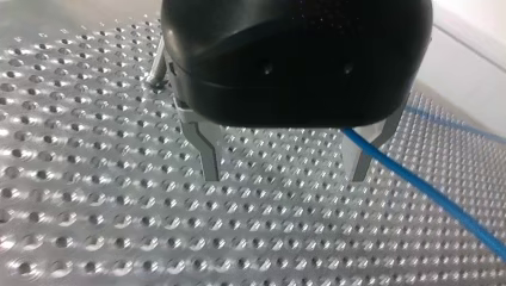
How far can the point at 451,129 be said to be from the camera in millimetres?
557

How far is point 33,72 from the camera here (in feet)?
0.842

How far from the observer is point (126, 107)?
275mm

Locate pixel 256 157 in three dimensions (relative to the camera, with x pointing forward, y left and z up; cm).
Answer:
(30.2, 0.0, -0.3)

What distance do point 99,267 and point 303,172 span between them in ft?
0.600

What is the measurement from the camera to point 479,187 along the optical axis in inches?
17.85

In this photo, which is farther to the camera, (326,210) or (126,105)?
(326,210)

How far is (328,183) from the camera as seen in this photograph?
321mm

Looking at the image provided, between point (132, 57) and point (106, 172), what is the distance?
5.39 inches

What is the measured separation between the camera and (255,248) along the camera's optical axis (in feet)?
0.773

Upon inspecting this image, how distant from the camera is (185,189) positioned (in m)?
0.243

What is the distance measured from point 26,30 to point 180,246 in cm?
21.5

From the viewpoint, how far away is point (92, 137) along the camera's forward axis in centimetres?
23.9

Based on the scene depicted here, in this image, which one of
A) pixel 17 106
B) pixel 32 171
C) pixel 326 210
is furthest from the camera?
pixel 326 210

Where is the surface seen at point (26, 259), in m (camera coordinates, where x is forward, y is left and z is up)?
(0.171, 0.109, -0.050)

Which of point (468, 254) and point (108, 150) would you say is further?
point (468, 254)

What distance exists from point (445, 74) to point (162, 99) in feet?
3.245
